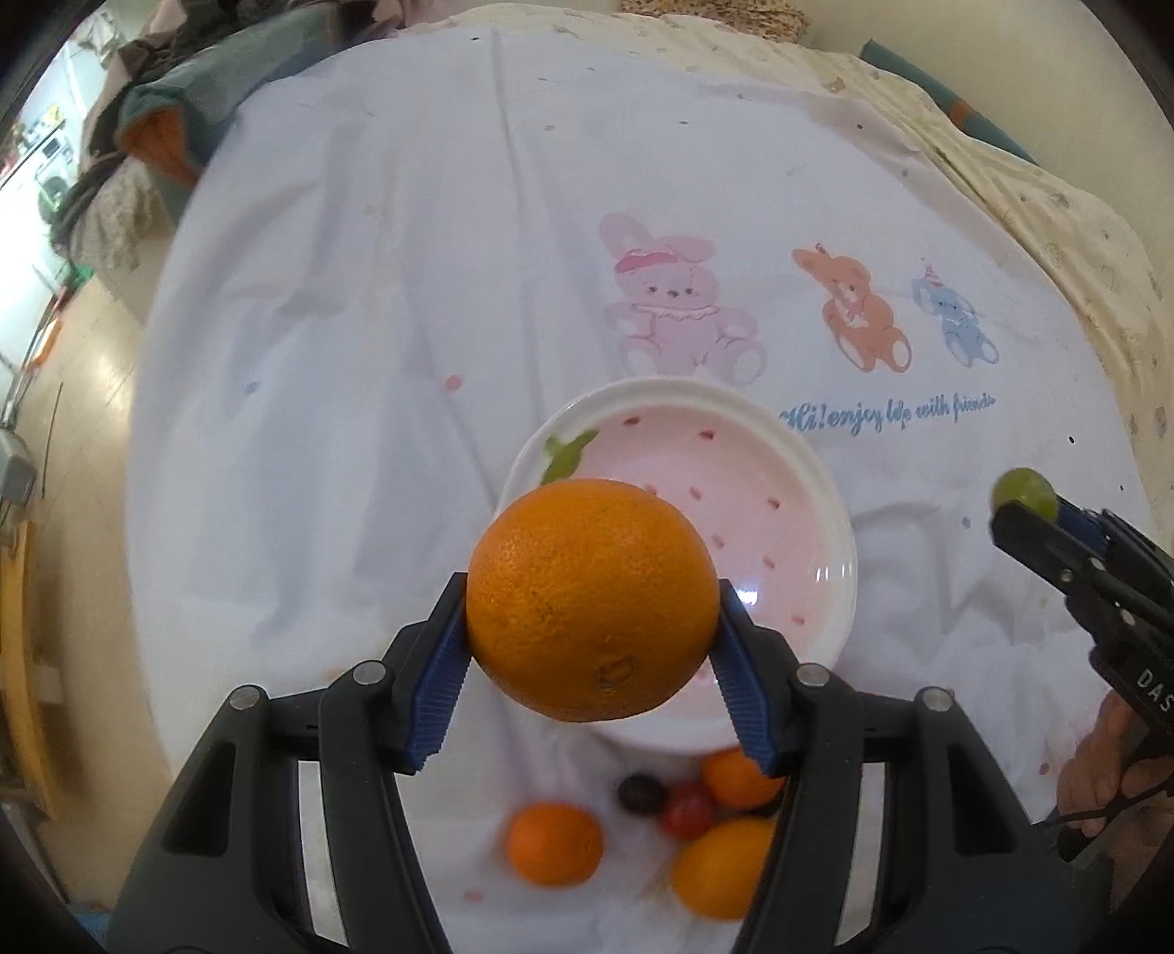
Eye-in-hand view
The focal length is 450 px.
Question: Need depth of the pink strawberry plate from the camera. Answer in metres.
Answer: 0.252 meters

